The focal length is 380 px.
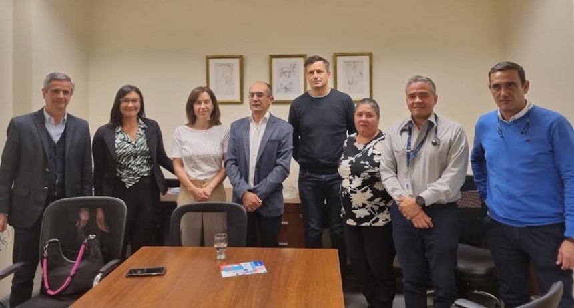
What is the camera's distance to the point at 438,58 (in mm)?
3756

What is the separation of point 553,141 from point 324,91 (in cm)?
148

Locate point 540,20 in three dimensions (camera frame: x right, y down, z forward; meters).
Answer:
(2.01, -1.06, 2.98)

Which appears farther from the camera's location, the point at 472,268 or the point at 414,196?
the point at 472,268

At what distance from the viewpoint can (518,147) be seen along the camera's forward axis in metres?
1.90

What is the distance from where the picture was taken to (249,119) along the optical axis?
8.89ft

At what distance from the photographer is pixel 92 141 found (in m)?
2.68

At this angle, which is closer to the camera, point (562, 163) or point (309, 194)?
point (562, 163)

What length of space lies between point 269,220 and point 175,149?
33.0 inches

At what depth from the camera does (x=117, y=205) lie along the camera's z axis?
212 cm

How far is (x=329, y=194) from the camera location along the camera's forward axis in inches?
108

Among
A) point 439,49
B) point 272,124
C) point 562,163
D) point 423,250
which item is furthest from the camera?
point 439,49

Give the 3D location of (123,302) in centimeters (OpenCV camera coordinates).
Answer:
(-57, 52, 133)

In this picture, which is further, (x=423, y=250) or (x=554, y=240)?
(x=423, y=250)

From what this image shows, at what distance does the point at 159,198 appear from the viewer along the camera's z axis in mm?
2729

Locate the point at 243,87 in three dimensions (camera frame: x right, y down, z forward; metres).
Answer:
(-0.44, -0.68, 3.90)

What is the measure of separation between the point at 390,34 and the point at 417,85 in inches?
73.4

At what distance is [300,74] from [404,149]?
1899mm

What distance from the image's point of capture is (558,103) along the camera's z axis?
2.71 metres

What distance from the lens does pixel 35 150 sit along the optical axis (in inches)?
94.5

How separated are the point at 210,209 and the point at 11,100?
222 cm

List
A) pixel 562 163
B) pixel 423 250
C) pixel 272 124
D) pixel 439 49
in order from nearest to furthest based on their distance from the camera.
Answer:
pixel 562 163, pixel 423 250, pixel 272 124, pixel 439 49

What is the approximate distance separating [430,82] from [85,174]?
2323 mm
